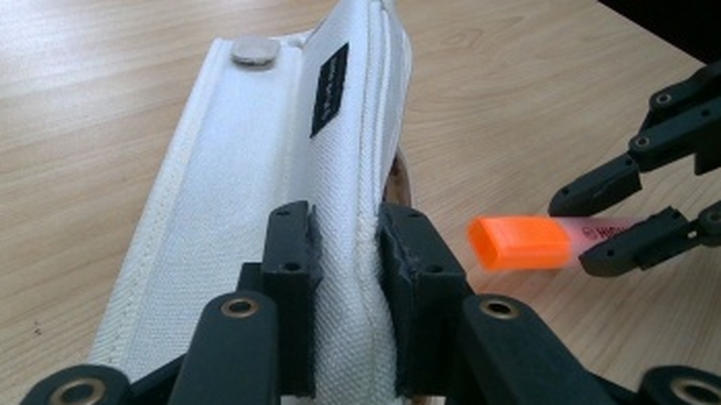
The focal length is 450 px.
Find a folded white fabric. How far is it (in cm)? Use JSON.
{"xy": [240, 238], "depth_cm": 19.0}
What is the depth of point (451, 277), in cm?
8.1
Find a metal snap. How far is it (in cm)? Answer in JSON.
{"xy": [255, 48], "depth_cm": 25.8}
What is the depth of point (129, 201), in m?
0.202
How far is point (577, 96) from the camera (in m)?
0.356
